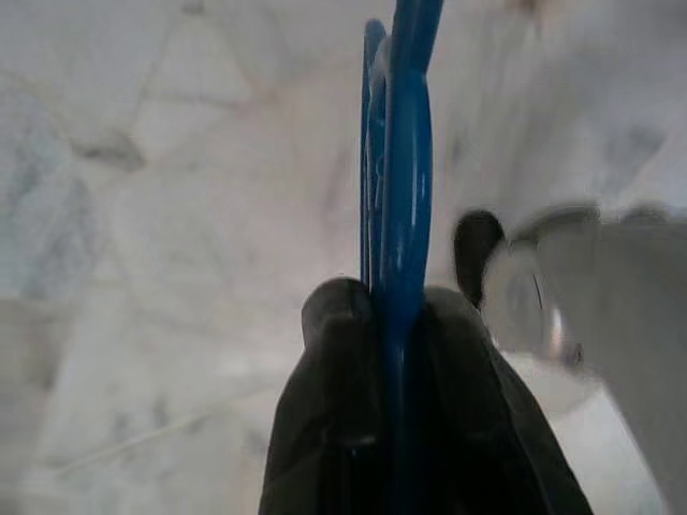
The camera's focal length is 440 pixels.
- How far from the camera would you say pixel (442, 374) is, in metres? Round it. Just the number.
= 0.07
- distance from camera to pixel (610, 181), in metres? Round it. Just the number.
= 0.61
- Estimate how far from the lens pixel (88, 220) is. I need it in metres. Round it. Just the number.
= 0.69
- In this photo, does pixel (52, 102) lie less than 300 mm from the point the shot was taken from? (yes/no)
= no
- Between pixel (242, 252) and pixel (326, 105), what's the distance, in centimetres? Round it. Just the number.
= 25
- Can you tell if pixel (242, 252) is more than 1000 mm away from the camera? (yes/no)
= no
